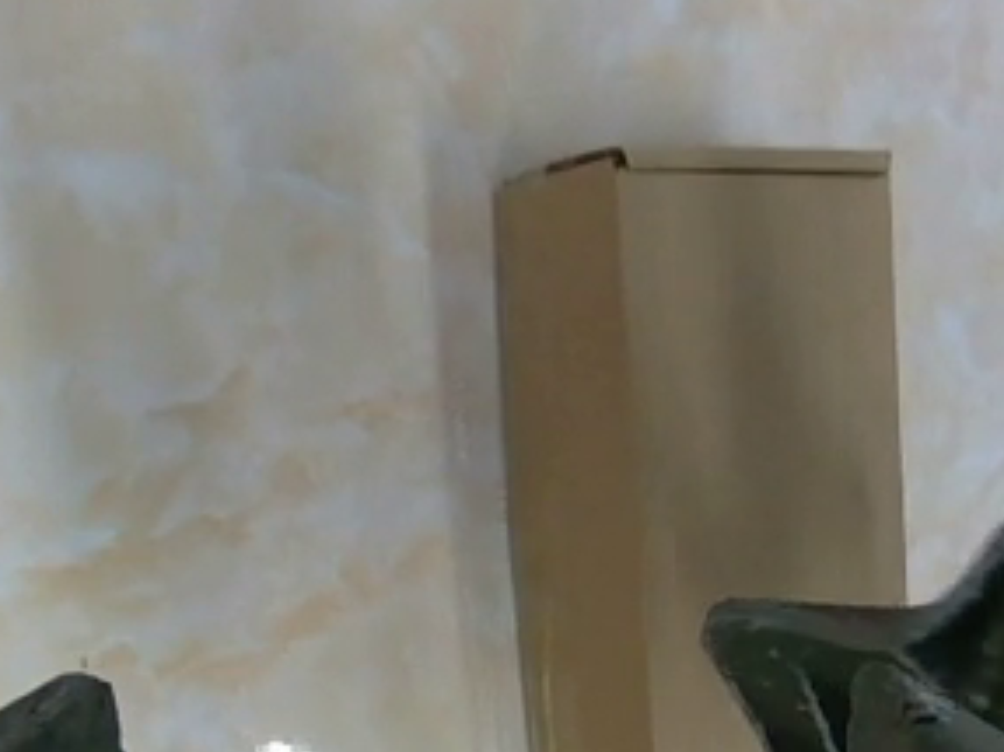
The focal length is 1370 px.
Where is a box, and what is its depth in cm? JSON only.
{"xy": [697, 299], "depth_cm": 32.6}
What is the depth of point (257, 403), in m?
0.33
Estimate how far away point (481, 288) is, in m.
0.36
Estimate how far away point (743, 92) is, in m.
0.40
